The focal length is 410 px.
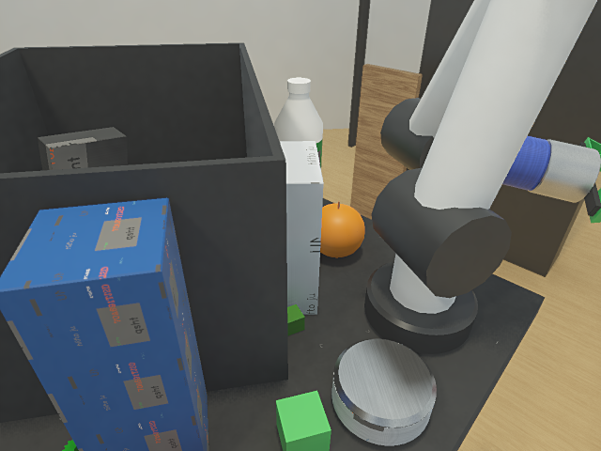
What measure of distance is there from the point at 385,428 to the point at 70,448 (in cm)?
23.6

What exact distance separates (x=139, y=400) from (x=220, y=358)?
107 millimetres

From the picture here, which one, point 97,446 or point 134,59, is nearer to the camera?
point 97,446

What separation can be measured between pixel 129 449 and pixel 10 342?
11.9 cm

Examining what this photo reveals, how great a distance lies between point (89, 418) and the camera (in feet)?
0.781

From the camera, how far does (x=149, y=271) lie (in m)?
0.191

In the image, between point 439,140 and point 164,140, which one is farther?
point 164,140

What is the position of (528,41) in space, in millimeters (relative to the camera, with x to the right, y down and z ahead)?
(155, -125, 277)

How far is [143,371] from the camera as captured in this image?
226 mm

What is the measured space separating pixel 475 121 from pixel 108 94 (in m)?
0.499

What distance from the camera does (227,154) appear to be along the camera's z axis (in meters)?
0.660

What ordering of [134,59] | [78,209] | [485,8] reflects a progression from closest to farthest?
[78,209], [485,8], [134,59]

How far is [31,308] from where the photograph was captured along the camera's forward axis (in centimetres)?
18.8

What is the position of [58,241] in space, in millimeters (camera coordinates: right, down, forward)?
(-124, 8, 209)

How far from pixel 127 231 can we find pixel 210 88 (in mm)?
435

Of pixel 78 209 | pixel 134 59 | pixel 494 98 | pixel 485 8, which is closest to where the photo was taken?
pixel 78 209

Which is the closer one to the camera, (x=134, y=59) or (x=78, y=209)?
(x=78, y=209)

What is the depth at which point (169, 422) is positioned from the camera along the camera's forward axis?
256mm

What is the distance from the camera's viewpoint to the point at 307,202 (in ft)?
1.192

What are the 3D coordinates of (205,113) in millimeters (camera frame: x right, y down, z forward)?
(-145, -170, 617)

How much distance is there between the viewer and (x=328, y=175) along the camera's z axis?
2750 millimetres

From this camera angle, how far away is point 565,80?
1532 mm

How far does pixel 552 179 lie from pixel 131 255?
1.588 ft
